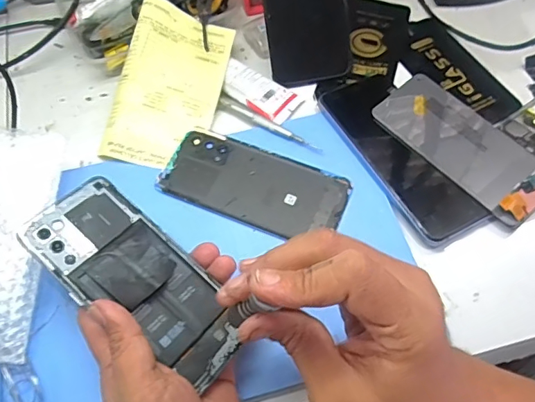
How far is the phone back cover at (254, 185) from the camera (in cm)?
41.4
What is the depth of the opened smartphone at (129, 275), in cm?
32.4
